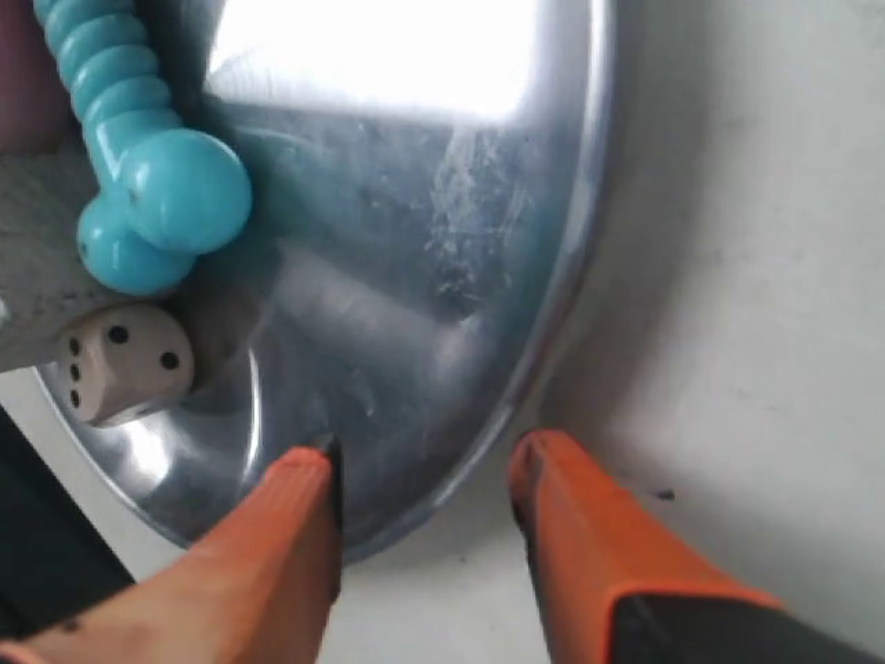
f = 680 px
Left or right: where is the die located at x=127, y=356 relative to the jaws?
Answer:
Left.
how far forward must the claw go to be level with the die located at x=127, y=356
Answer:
7.4 cm.
